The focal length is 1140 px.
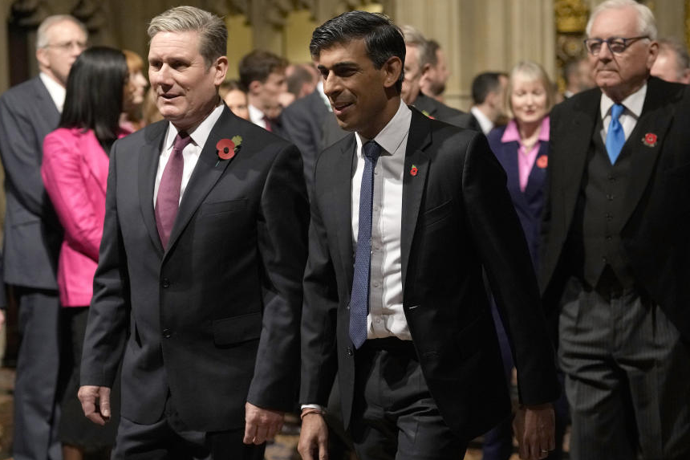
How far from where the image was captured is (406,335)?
2.61m

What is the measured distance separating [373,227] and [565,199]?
1225mm

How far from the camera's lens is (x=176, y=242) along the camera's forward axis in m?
2.80

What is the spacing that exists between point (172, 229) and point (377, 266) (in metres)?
0.53

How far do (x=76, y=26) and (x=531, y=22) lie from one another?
4316mm

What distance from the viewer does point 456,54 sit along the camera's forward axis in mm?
8209

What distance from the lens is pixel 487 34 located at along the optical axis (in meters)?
8.38

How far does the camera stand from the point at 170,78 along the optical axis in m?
2.81

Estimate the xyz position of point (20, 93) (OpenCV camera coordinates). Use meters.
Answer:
(-1.40, -0.59, 4.89)

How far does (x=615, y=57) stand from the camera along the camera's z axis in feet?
11.9

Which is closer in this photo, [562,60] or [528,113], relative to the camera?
[528,113]

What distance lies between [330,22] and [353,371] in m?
0.81

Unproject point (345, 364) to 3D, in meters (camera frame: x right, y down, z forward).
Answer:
(0.00, 0.32, 2.68)

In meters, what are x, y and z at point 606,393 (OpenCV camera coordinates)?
(0.84, 0.53, 3.66)

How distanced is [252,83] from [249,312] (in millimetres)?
3708

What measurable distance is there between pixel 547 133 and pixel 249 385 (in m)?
2.82

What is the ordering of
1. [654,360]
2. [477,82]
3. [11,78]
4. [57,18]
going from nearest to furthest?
1. [654,360]
2. [57,18]
3. [477,82]
4. [11,78]

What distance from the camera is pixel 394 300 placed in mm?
2625

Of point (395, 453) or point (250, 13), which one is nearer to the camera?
point (395, 453)

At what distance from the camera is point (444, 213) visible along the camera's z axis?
2.60 m

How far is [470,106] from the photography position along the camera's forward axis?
314 inches

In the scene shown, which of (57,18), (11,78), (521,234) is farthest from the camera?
(11,78)

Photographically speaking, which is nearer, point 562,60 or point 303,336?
point 303,336
